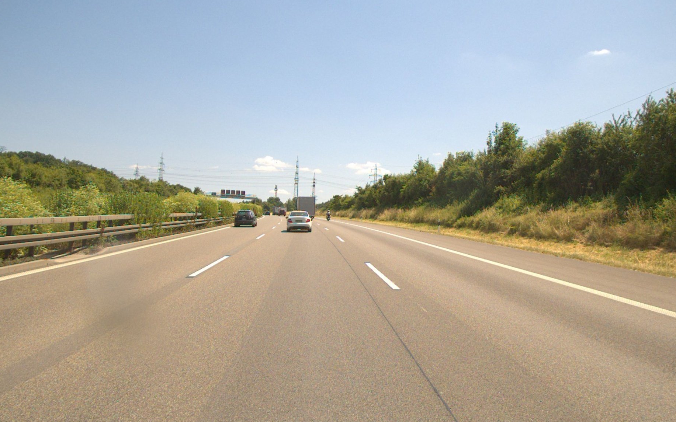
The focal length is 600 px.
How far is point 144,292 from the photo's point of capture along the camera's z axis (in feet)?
36.3

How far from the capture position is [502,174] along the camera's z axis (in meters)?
49.8

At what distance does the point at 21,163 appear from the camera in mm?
71235

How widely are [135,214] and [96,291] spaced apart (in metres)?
15.2

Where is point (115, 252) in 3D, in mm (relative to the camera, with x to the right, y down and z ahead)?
(-7903, 1394, 21187)

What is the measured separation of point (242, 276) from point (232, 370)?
26.3 ft

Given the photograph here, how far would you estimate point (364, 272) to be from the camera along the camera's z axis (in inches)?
581

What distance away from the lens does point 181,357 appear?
20.3ft

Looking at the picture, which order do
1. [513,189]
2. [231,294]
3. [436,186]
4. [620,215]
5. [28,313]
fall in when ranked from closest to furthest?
[28,313]
[231,294]
[620,215]
[513,189]
[436,186]

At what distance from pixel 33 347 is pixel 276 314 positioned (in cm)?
332

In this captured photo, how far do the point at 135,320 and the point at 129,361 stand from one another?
2364 millimetres

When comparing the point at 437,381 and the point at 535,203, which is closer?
the point at 437,381

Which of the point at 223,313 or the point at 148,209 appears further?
the point at 148,209

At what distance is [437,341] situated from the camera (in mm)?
7112

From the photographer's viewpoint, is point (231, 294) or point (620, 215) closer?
point (231, 294)

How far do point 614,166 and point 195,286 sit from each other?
89.6 feet

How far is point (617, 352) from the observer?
6.68m

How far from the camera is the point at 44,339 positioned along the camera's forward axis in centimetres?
699

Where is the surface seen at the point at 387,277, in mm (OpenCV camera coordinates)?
(1175, 1497, 14090)

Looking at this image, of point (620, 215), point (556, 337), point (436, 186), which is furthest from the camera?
point (436, 186)

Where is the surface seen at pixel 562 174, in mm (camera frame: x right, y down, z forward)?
(13787, -2111, 36575)

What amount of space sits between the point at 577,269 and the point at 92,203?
58.2 feet

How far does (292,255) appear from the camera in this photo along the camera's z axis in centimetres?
2000
